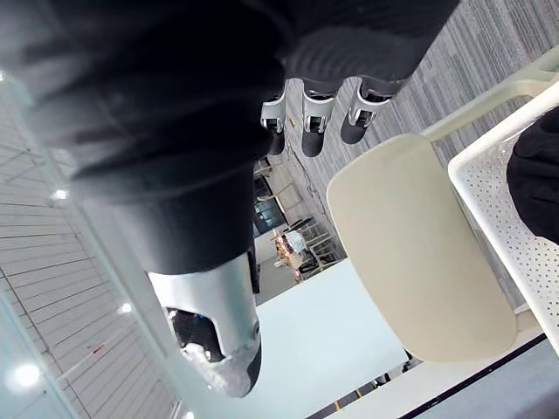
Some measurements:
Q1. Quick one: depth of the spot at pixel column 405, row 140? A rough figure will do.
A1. 43 centimeters

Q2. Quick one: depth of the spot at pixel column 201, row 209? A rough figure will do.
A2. 6 centimeters

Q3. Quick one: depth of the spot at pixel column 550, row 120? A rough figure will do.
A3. 28 centimeters

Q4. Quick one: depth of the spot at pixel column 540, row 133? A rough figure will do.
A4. 29 centimeters

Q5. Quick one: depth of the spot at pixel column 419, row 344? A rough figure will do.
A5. 48 centimeters

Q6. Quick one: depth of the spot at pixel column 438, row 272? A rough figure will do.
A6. 46 centimeters

